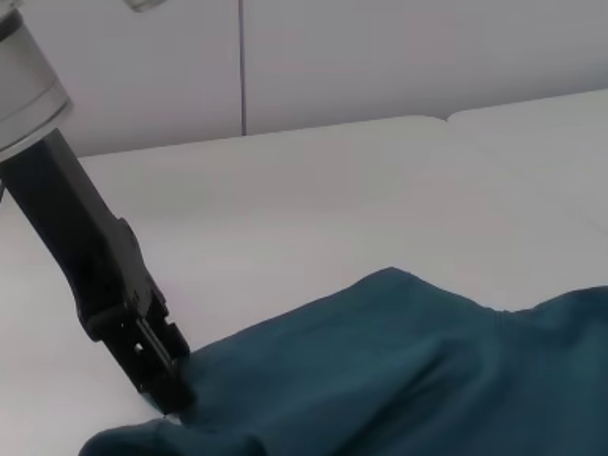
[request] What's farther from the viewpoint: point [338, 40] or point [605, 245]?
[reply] That's point [338, 40].
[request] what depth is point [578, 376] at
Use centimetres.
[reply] Estimated at 51.0 cm.
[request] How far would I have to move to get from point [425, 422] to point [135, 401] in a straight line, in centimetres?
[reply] Looks like 14.9 cm.
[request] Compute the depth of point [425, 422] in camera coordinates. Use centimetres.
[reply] Around 47.2 cm.
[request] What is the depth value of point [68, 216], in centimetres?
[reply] Its depth is about 41.5 cm.
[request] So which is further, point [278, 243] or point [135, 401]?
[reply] Point [278, 243] is more distant.
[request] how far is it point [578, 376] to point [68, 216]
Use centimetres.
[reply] Around 27.5 cm.
